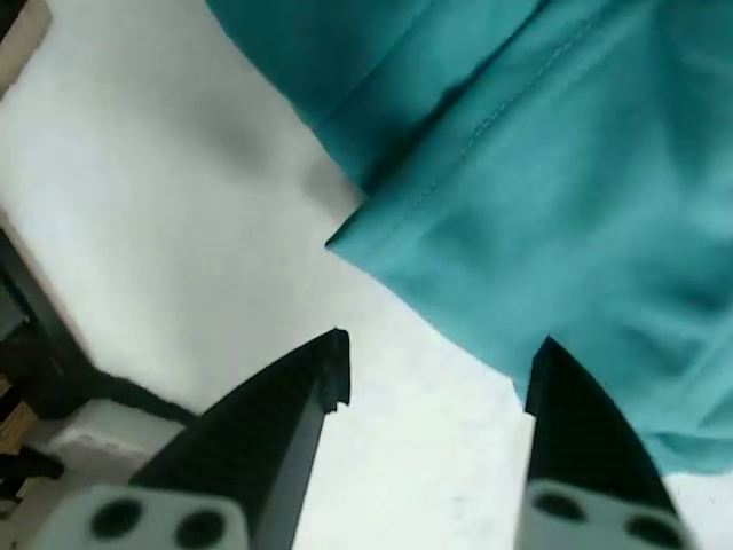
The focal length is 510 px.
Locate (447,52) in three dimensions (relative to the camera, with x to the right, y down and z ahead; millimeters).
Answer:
(16, -53, 122)

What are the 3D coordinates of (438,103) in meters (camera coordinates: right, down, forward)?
(0.015, -0.043, 0.130)

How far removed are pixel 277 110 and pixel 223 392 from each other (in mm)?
117

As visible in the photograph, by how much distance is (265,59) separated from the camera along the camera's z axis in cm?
12.8

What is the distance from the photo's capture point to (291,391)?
0.360ft

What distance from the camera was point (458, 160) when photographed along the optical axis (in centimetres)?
13.5

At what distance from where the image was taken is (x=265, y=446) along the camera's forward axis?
3.62 inches

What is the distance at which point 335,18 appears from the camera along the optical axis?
120 millimetres

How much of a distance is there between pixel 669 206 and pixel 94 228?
0.558 ft

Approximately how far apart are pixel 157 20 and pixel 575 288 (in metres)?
0.13

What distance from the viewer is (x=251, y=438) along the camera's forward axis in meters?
0.09

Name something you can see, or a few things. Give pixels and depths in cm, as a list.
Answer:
- teal shirt [551,172]: 13.7 cm

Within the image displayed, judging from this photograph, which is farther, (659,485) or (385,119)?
(385,119)

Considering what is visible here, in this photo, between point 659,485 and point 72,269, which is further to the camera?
point 72,269

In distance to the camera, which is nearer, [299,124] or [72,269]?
[299,124]

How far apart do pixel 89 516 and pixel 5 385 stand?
191 millimetres

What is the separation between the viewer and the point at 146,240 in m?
0.17

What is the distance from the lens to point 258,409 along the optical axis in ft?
0.34
